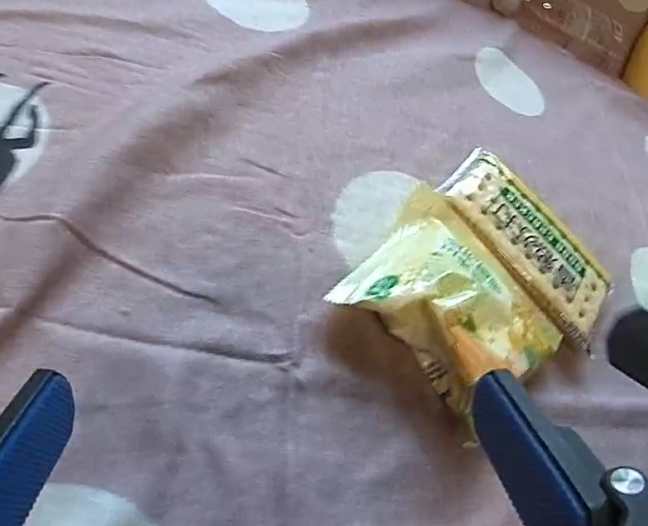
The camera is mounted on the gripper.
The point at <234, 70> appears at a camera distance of 9.3 inches.
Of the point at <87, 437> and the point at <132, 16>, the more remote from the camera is the point at <132, 16>.
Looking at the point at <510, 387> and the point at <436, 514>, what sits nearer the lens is the point at <510, 387>.
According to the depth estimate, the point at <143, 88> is 8.4 inches from the camera.
